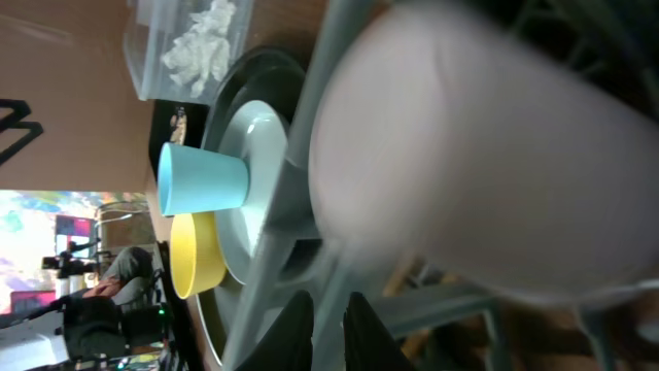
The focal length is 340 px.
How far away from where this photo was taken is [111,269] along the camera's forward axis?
2.065 metres

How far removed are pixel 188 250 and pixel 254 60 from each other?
0.280 metres

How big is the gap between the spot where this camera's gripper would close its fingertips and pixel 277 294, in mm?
65

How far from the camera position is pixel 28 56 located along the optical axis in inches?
28.66

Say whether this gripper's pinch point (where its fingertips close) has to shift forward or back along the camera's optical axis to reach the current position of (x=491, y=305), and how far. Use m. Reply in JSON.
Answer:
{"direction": "forward", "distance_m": 0.055}

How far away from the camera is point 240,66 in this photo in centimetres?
38.8

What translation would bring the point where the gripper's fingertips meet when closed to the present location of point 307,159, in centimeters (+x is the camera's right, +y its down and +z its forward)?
(-0.7, -4.4, 2.7)

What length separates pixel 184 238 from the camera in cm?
47.4

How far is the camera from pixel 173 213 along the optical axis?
1.138 ft

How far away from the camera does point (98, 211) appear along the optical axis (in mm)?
2563

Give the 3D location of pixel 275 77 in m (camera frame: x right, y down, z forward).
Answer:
(-0.054, -0.112, 0.351)

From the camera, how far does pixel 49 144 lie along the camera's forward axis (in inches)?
32.63

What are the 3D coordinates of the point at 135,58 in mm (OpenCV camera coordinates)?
(-330, -218, 573)

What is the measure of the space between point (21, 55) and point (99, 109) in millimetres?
177

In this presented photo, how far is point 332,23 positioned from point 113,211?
3.012 metres

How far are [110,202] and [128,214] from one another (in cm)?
19.1

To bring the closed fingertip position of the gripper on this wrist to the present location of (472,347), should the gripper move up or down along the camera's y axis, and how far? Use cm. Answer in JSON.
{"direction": "down", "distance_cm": 4.4}

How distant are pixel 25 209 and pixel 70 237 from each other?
34.7 centimetres

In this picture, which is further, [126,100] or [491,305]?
[126,100]

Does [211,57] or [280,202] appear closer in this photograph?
[280,202]

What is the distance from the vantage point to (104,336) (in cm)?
50.9

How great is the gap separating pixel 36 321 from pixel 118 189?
55.9cm

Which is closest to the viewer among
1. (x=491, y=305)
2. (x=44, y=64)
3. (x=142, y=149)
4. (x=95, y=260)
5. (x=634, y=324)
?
(x=634, y=324)

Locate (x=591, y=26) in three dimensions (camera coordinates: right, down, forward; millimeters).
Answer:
(104, -62, 130)

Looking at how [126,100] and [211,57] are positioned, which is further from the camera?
[126,100]

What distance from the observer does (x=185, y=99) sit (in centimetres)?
44.7

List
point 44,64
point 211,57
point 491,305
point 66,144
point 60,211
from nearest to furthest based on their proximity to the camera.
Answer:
point 491,305
point 211,57
point 44,64
point 66,144
point 60,211
